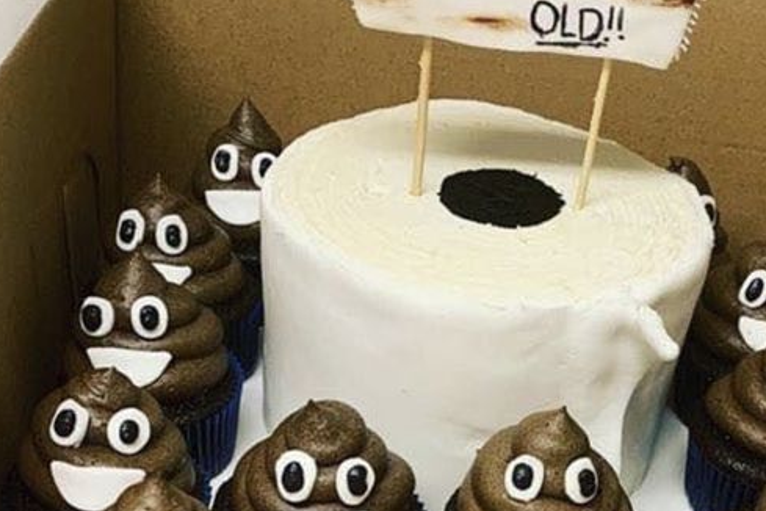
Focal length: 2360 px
Measured from the camera, the toilet paper roll cake at x=475, y=282 is 89.9 cm away.
